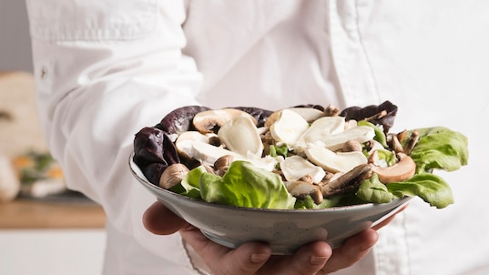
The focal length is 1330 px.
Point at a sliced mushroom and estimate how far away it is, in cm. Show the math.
Location: (218, 118)
Edge pixels: (192, 123), (250, 114)
Size in the image = sqrt((250 - 192)^2 + (123 - 114)^2) = 59 px
Actual size: about 4.6 cm
Depth = focal length * actual size / size in the image = 1330 * 4.6 / 59 = 103.7 cm
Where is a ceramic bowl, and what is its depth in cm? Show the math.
Location: (271, 221)
Edge pixels: (135, 178), (400, 208)
Size in the image = sqrt((400 - 135)^2 + (208 - 178)^2) = 267 px
Actual size: about 18.4 cm
Depth = focal length * actual size / size in the image = 1330 * 18.4 / 267 = 91.7 cm
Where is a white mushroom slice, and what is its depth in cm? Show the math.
Location: (202, 150)
Edge pixels: (175, 144), (242, 158)
Size in the image = sqrt((242 - 175)^2 + (158 - 144)^2) = 68 px
Actual size: about 5.1 cm
Depth = focal length * actual size / size in the image = 1330 * 5.1 / 68 = 99.7 cm
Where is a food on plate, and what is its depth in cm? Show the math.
Location: (297, 156)
Edge pixels: (133, 153), (466, 161)
Size in the image = sqrt((466 - 133)^2 + (161 - 153)^2) = 333 px
Actual size: about 24.5 cm
Depth = focal length * actual size / size in the image = 1330 * 24.5 / 333 = 97.9 cm
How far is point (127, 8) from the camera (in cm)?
123.0
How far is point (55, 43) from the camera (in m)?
1.247
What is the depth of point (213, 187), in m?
0.903
